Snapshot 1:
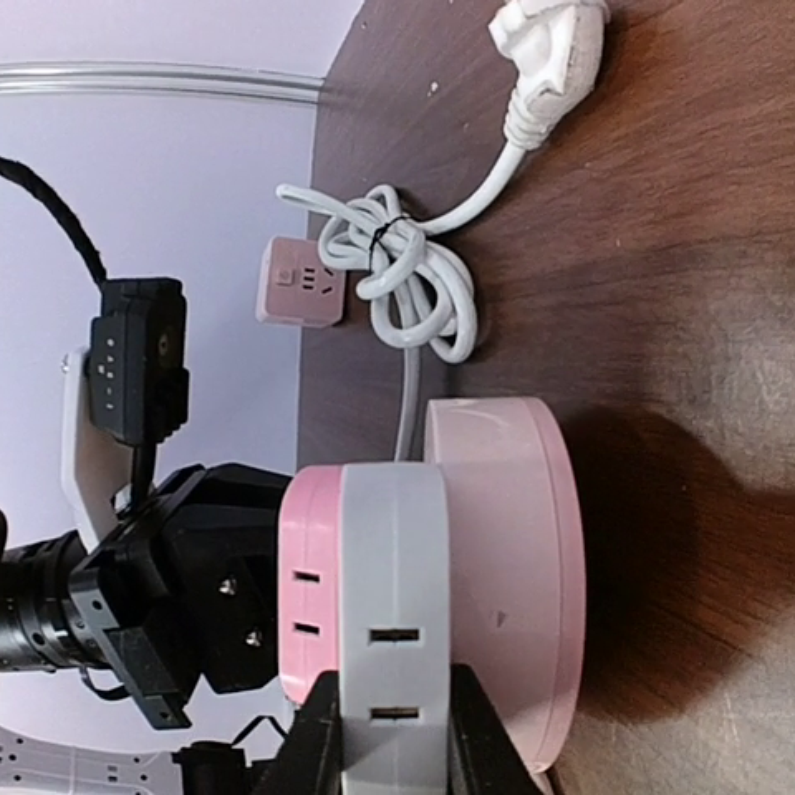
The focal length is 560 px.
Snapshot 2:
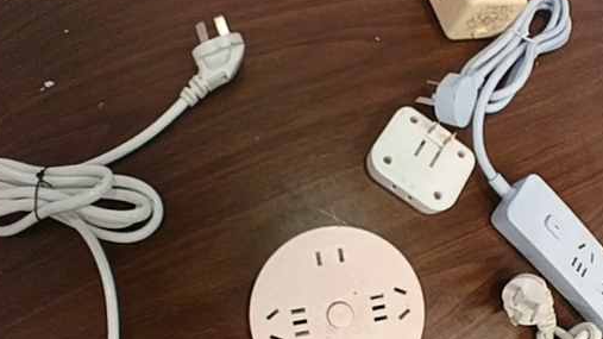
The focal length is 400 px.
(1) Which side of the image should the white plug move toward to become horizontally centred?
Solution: left
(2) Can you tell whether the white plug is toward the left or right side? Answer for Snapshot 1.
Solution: right
